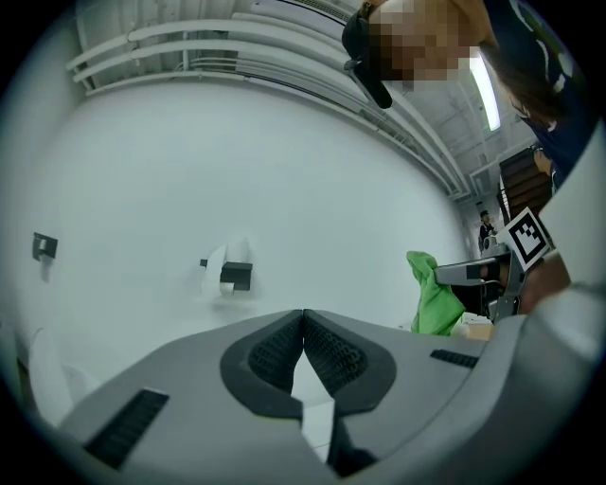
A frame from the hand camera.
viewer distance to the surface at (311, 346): 9.5 centimeters
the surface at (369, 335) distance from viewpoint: 6.6 centimeters
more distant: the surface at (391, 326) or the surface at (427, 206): the surface at (427, 206)
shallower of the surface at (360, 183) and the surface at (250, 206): the surface at (250, 206)
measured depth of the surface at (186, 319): 43.8 centimeters
